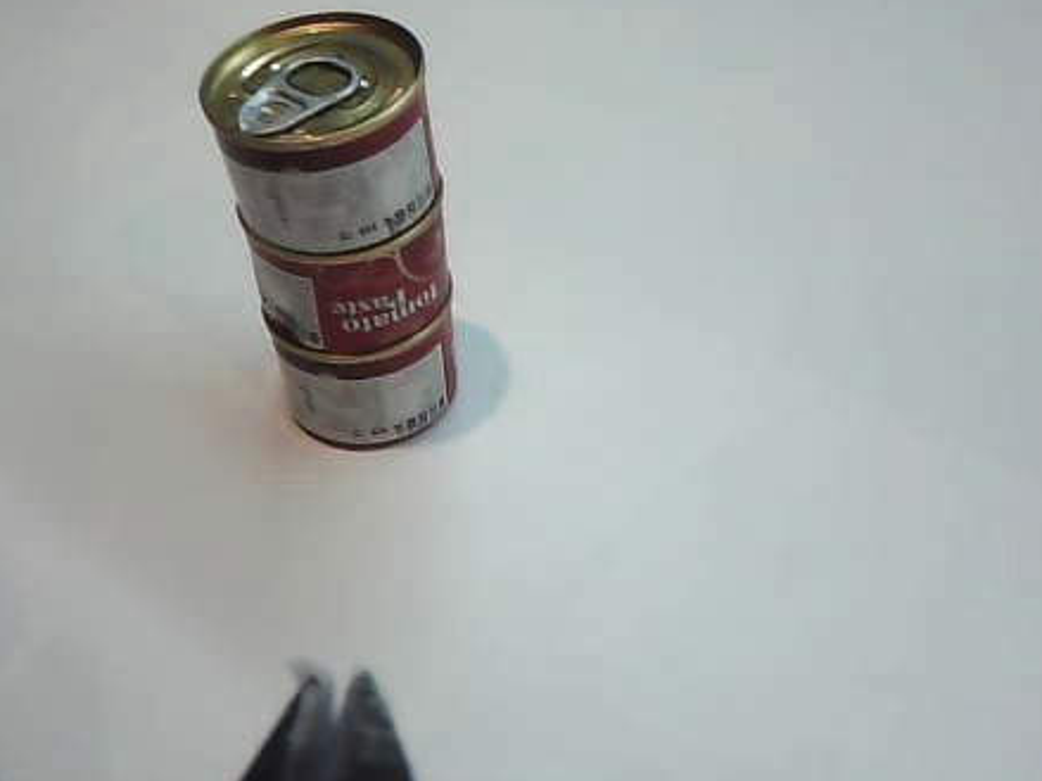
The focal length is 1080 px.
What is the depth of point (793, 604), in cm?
25.9
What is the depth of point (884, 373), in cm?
31.7
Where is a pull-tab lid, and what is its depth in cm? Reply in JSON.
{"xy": [319, 79], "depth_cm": 25.9}
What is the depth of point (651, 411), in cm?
31.2
